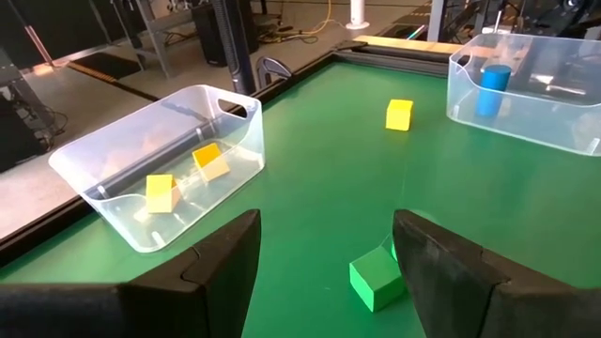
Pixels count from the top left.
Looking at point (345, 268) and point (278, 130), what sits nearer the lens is point (345, 268).
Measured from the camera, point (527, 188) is twelve inches away.
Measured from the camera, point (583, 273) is nine inches away.
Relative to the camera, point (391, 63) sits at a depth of twenty-three inches.
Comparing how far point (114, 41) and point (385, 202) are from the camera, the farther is point (114, 41).
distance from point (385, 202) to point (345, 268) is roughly four inches
